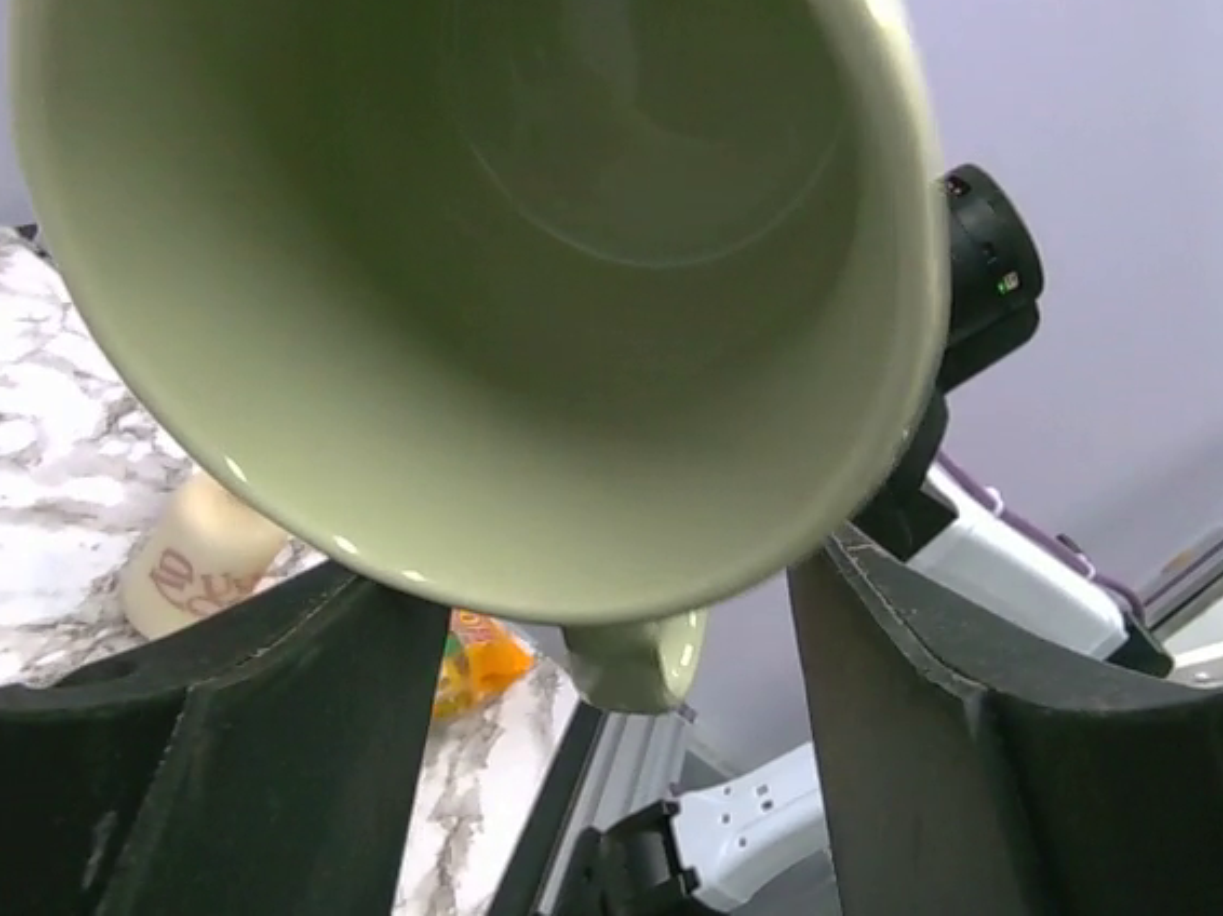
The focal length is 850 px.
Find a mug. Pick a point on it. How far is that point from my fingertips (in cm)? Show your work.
Where the fingertips would meet: pixel (619, 514), depth ~ 14.9 cm
Mug: pixel (493, 212), depth ~ 13.7 cm
Ahead = object depth - fingertip depth = 13.7 - 14.9 = -1.2 cm
Right of the fingertips ~ -2.0 cm
Down from the fingertips ~ -5.0 cm
Straight-line distance = sqrt(ahead**2 + right**2 + down**2) = sqrt((-1.2)**2 + (-2.0)**2 + (-5.0)**2) = 5.5 cm
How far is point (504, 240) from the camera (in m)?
0.14
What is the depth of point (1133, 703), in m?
0.06
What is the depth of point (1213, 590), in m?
0.70
